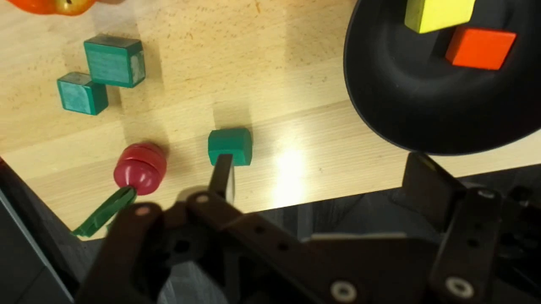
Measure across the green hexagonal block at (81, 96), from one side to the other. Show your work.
Actual span ~ 3.8 cm
Edge pixels: (78, 111), (86, 74)
Apparent span = sqrt((86 - 78)**2 + (111 - 74)**2) = 38 px
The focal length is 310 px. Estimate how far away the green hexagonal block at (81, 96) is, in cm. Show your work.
Distance from the camera = focal length * actual span / apparent span = 310 * 3.8 / 38 = 31.0 cm
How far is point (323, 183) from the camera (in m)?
0.362
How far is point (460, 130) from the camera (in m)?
0.259
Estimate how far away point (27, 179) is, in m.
0.414
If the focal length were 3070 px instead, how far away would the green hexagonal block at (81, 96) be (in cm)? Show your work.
Distance from the camera = focal length * actual span / apparent span = 3070 * 3.8 / 38 = 307.0 cm
